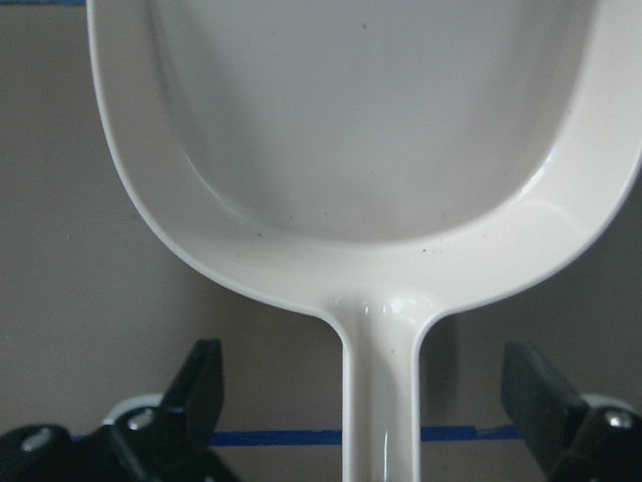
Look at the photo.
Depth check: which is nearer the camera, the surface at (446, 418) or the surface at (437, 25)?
Between the surface at (446, 418) and the surface at (437, 25), the one more in the foreground is the surface at (437, 25).
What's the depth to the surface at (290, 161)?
The camera sees the surface at (290, 161) at a depth of 22.5 cm.
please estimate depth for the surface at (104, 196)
Looking through the camera, the surface at (104, 196) is about 22.8 cm away.
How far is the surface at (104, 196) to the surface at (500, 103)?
The vector from the surface at (104, 196) to the surface at (500, 103) has a length of 19.8 cm.
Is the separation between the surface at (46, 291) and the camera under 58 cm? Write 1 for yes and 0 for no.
1
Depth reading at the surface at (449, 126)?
In camera coordinates, the surface at (449, 126) has a depth of 22.5 cm.
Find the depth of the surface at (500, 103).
The distance from the camera to the surface at (500, 103) is 22.4 cm.
